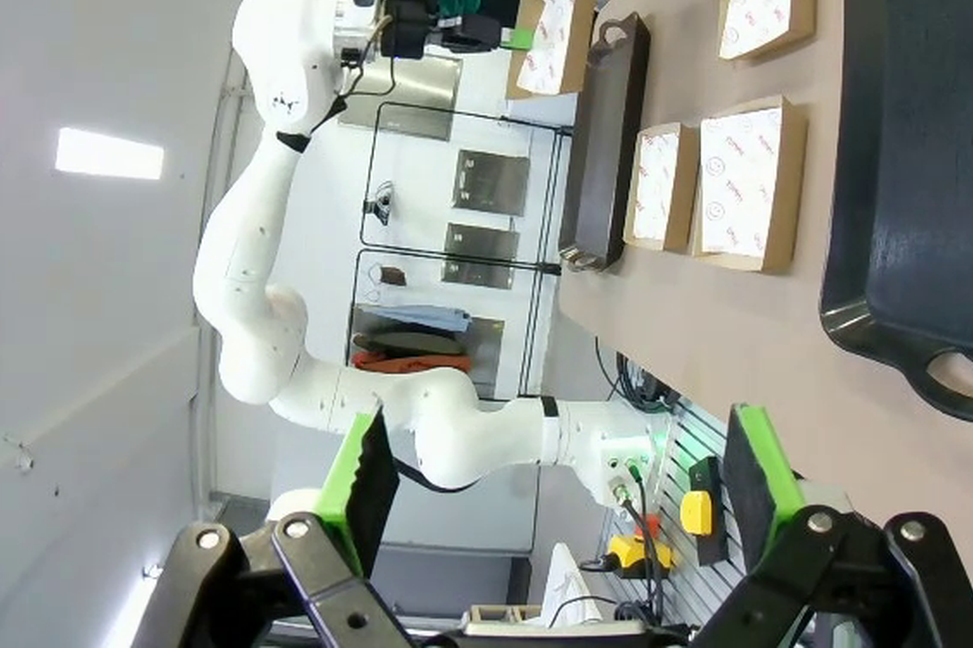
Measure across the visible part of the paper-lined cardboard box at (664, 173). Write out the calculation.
Real size ≈ 14.6 cm
Endpoints: (654, 249), (672, 125)
Size in the image = √((672 - 654)² + (249 - 125)²) = 125 px
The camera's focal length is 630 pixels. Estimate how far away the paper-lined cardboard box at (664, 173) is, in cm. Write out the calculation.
Depth = focal length × real size / size in the image = 630 × 14.6 / 125 = 73.6 cm
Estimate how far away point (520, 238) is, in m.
4.358
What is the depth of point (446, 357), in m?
4.007
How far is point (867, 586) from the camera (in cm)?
8.2
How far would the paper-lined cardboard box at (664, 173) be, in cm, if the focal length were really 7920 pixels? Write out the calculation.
Depth = focal length × real size / size in the image = 7920 × 14.6 / 125 = 925.1 cm
